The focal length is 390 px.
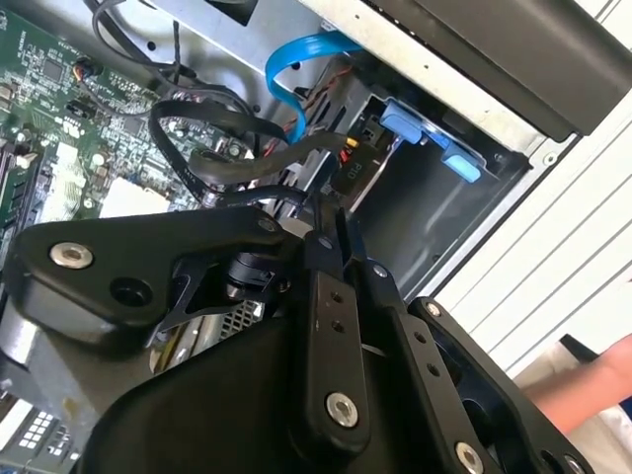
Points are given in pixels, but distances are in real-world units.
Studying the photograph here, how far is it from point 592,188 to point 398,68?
294mm

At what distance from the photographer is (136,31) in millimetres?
268

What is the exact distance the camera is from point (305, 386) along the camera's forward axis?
0.07 meters

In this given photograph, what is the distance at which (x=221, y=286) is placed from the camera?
110 millimetres

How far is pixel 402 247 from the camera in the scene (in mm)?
219

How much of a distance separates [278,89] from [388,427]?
14.0 cm

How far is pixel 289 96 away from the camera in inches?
7.10

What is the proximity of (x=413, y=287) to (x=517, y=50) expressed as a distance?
107 millimetres

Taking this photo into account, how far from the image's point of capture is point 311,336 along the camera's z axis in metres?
0.08

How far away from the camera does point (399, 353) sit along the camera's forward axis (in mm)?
90

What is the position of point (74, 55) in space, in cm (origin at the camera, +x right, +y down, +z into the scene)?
(-16.5, -12.3, 26.6)

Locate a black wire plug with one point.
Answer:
(348, 168)

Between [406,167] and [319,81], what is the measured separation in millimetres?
89

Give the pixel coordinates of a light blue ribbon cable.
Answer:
(297, 59)

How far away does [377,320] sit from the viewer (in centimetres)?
10.6

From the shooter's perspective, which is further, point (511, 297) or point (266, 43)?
point (511, 297)

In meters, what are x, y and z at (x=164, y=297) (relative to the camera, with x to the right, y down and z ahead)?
(-0.028, 0.012, 0.074)

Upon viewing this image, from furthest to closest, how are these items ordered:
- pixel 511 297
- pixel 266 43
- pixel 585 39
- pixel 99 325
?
pixel 511 297
pixel 266 43
pixel 585 39
pixel 99 325

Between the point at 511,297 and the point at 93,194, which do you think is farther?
the point at 511,297
